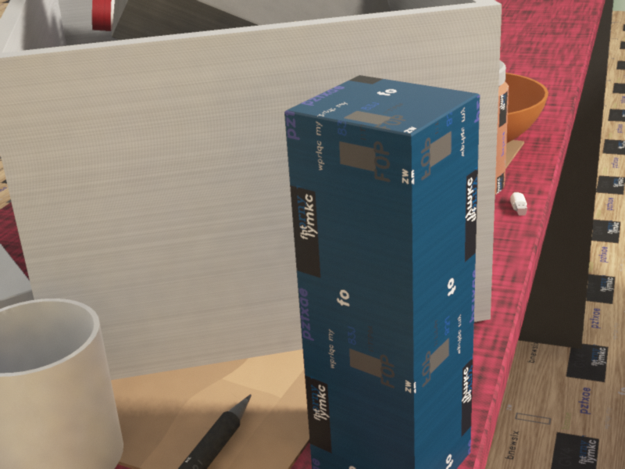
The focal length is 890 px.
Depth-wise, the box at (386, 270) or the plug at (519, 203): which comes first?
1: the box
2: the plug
1: the box
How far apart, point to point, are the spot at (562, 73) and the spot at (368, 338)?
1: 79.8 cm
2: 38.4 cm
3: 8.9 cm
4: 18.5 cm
1: 79.8 cm
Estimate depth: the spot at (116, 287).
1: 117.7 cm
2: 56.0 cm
2: 56.0 cm
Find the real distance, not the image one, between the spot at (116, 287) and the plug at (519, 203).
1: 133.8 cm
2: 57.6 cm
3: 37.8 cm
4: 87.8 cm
3: 37.8 cm
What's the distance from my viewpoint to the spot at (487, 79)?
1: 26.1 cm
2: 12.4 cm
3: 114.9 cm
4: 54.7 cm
4: 54.7 cm
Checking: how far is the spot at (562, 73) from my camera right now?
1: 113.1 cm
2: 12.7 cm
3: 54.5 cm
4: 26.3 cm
1: 113.1 cm
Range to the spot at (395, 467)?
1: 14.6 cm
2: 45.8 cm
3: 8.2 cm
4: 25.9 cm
2: 45.8 cm
